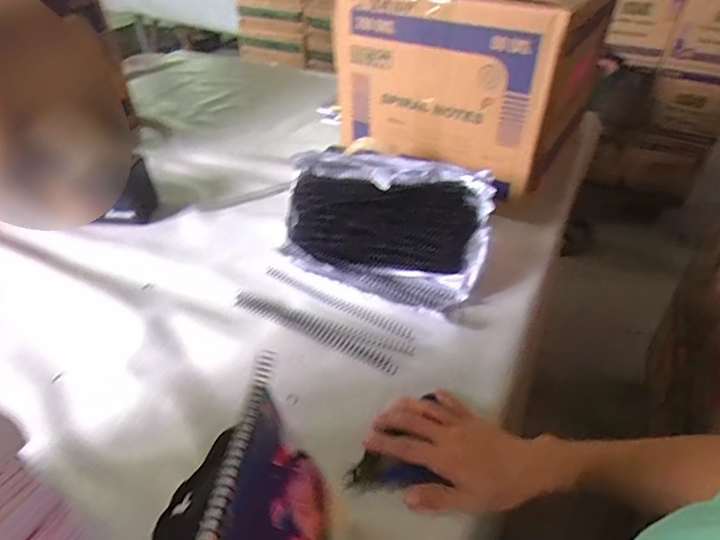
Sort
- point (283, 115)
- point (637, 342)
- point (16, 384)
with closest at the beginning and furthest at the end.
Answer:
point (16, 384)
point (283, 115)
point (637, 342)

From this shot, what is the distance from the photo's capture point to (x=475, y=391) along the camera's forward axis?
0.507 m

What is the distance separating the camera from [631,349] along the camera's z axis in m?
1.511

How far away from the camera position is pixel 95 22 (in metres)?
0.884

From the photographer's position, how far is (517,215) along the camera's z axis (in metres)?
0.732

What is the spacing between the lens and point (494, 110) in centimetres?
65.3

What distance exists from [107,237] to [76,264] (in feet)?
0.217

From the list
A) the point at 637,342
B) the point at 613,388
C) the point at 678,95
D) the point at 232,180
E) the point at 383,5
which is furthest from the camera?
the point at 678,95

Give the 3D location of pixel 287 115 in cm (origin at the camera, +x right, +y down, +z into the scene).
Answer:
(-16.5, -35.1, 108.5)

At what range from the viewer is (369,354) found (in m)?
0.534

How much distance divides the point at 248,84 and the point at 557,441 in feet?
3.894

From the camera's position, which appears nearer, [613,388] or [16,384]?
[16,384]

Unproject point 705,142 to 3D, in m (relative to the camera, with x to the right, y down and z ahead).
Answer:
(1.358, -0.503, 1.856)

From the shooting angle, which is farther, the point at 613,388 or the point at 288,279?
the point at 613,388

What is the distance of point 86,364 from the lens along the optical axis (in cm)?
53.4

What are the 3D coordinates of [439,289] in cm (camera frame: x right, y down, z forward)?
(10.2, 2.5, 60.8)

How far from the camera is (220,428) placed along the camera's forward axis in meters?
0.480

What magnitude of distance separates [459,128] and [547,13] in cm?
18.5

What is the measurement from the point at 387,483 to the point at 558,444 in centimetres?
15.2

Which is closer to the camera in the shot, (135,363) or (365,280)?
(135,363)

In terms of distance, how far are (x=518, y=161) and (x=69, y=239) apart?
669 mm

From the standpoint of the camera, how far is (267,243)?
661 millimetres

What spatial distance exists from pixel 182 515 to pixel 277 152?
0.682 m
